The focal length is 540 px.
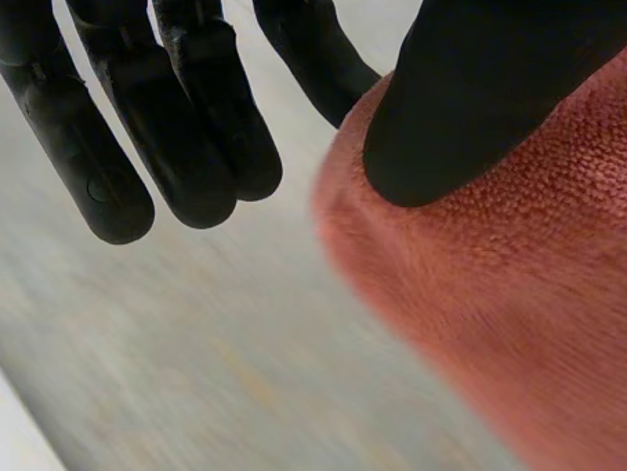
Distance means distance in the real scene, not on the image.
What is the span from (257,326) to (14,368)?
1.060ft

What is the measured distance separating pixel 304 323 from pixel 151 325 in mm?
183

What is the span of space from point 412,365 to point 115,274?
363mm

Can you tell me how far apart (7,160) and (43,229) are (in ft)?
0.42

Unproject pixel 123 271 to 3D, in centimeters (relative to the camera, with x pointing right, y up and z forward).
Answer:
(-23.2, -4.4, 64.5)

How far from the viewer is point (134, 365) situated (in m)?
0.61

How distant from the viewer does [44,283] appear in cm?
66.5

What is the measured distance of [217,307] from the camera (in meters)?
0.61

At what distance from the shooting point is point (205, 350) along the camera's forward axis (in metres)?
0.60

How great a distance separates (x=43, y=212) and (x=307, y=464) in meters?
0.46

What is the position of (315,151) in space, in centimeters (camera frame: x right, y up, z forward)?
(0.1, 9.8, 63.7)

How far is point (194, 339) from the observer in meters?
0.60

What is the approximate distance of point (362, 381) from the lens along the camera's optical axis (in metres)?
0.56

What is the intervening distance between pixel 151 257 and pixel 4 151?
0.30 meters

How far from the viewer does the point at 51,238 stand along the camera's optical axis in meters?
0.68

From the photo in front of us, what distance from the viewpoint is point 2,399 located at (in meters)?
0.60

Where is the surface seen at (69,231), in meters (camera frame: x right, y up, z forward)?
(-0.316, 0.005, 0.677)

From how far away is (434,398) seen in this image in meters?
0.54
